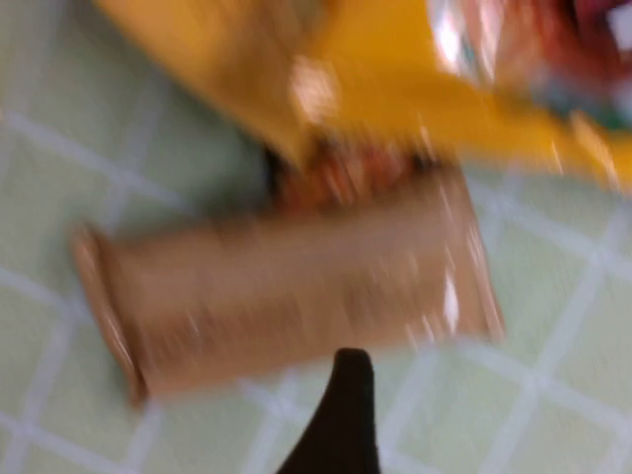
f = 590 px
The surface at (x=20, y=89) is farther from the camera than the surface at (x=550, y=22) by 4.7 centimetres.
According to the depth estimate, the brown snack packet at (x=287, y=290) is 19.2 centimetres from the camera.
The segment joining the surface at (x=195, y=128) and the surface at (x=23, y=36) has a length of 6.1 centimetres.
